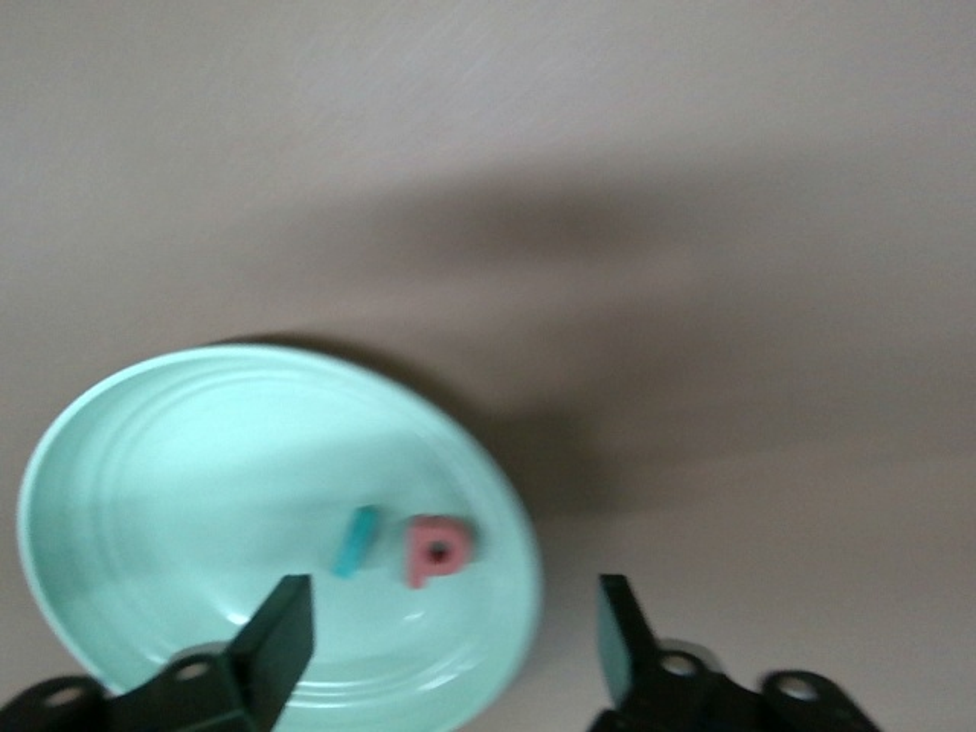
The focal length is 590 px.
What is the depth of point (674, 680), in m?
0.104
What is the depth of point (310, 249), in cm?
20.7
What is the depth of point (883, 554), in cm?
24.2
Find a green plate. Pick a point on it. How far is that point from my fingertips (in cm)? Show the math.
Where the fingertips would meet: at (455, 596), depth ~ 16.4 cm
Green plate: at (208, 473), depth ~ 23.3 cm
Forward = object depth - fingertip depth = 23.3 - 16.4 = 6.9 cm
Right of the fingertips ~ -10.2 cm
Down from the fingertips ~ -2.2 cm
Straight-line distance = sqrt(forward**2 + right**2 + down**2) = sqrt(6.9**2 + (-10.2)**2 + (-2.2)**2) = 12.5 cm
